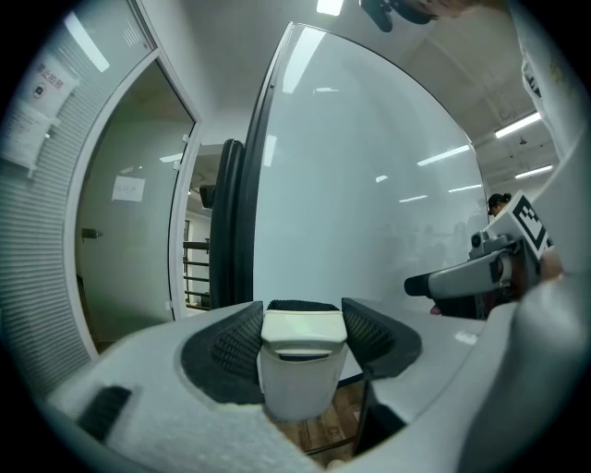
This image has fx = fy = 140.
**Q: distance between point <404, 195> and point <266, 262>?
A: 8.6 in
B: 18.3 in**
A

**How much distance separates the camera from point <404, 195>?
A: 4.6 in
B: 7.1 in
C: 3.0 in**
B

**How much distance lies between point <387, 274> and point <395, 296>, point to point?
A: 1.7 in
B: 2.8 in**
A

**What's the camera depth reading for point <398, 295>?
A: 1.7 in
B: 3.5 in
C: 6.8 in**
C

